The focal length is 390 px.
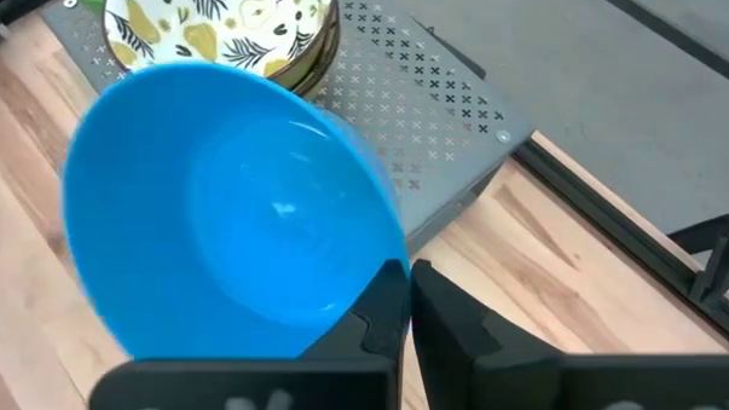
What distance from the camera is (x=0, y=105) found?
0.433 meters

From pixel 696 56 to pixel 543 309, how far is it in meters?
1.664

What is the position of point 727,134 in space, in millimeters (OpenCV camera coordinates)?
(1261, -244, 1342)

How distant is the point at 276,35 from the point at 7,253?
13.86 inches

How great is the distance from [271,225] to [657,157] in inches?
61.34

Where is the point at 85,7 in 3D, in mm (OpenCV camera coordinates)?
(-217, -153, 305)

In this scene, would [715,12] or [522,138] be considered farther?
[715,12]

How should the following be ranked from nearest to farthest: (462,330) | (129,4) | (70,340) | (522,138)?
(462,330) → (129,4) → (522,138) → (70,340)

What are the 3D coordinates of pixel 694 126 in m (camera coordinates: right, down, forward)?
(1.156, -0.275, 1.352)

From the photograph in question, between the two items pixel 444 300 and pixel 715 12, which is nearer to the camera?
pixel 444 300

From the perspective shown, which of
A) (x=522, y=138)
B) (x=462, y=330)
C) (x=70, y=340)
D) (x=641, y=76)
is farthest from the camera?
(x=641, y=76)

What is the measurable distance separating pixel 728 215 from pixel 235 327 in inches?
17.86

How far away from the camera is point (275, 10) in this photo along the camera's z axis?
0.804ft

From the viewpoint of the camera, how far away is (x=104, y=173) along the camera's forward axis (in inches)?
5.15

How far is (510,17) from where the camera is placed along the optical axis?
4.952 ft

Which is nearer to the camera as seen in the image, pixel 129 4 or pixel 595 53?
pixel 129 4

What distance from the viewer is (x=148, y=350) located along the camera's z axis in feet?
0.455

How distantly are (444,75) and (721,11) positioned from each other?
6.343 feet

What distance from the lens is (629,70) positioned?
56.20 inches

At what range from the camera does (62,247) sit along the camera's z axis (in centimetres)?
37.9

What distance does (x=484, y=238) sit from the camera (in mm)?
384

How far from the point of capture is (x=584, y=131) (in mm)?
1345
